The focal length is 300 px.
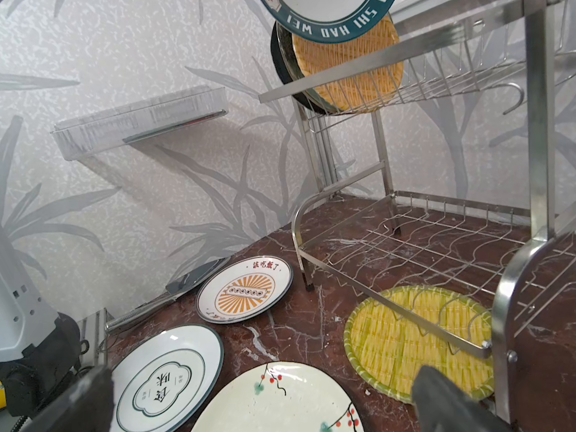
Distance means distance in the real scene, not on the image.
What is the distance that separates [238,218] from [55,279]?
462mm

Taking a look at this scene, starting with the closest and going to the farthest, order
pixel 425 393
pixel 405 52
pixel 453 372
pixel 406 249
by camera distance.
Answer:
1. pixel 425 393
2. pixel 405 52
3. pixel 453 372
4. pixel 406 249

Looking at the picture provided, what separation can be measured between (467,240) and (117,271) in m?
0.76

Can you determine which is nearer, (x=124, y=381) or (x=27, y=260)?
(x=124, y=381)

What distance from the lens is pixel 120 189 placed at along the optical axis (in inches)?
26.94

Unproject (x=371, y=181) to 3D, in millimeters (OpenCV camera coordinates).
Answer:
(230, -91, 872)

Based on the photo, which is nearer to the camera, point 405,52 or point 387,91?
point 405,52

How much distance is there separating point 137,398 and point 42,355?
144 millimetres

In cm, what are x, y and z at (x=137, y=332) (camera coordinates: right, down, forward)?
(-29.9, 21.5, 57.7)

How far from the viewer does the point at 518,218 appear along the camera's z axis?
586mm

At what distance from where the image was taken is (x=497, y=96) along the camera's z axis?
21.97 inches

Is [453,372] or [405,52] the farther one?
[453,372]

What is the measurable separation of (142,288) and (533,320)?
76.2 centimetres

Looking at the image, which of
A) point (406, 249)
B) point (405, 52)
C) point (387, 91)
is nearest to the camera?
point (405, 52)

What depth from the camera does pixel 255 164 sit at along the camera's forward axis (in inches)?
33.99

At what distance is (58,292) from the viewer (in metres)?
0.66

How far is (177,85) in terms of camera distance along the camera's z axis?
714mm

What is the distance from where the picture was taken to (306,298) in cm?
54.5

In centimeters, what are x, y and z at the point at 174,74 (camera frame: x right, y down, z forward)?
(-27.9, -32.5, 70.7)

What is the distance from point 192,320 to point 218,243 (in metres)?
0.29

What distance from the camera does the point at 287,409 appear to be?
360mm

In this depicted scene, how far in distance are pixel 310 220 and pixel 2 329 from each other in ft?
2.14

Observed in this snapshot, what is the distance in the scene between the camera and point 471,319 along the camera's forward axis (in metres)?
0.40
